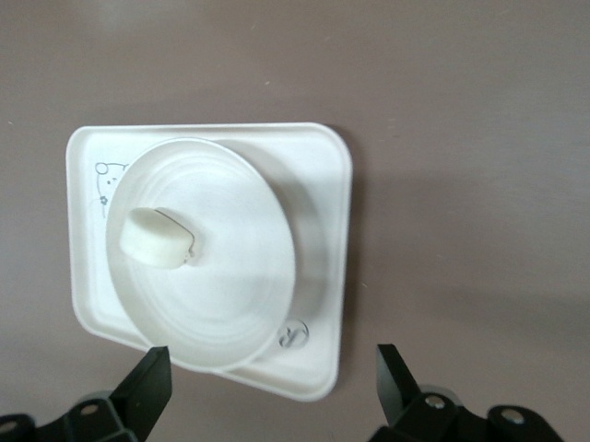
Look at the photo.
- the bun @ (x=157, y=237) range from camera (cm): 30.8
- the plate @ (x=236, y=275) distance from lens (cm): 31.1
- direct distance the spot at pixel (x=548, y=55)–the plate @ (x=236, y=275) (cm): 26.8
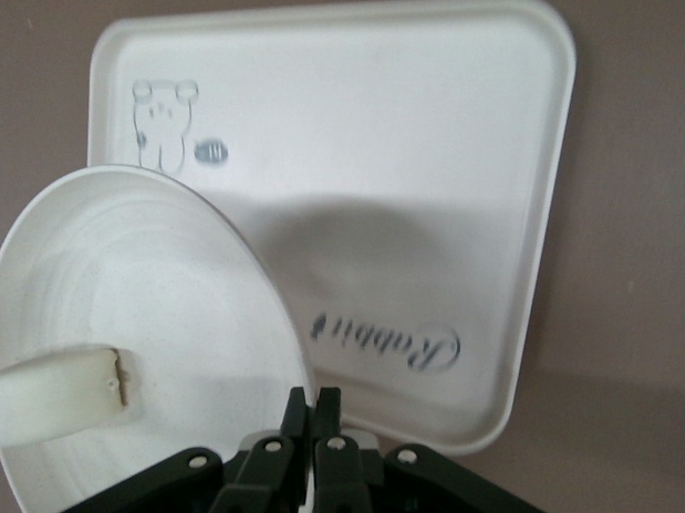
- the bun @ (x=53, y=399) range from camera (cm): 20.4
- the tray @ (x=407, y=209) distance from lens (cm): 22.3
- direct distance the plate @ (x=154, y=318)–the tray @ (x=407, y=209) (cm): 13.8
